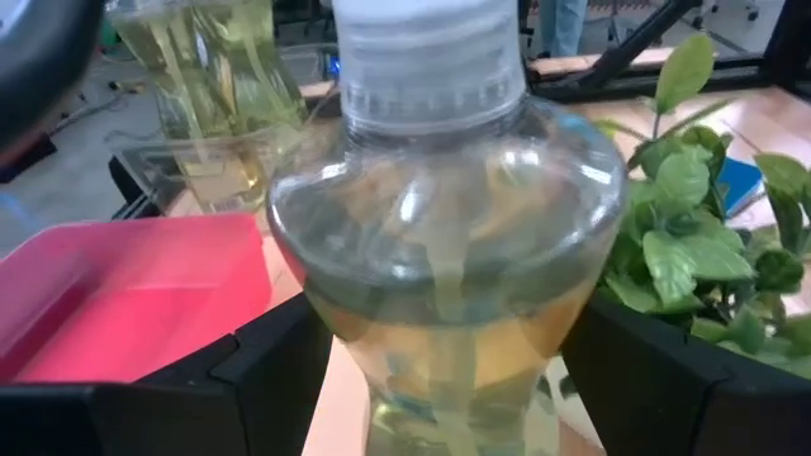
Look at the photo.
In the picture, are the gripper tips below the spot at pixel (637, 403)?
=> no
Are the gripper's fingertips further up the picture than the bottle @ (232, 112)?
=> no
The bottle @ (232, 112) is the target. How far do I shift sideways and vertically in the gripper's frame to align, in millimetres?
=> 177 millimetres to the left / 30 millimetres up
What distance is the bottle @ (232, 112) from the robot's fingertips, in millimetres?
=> roughly 353 millimetres
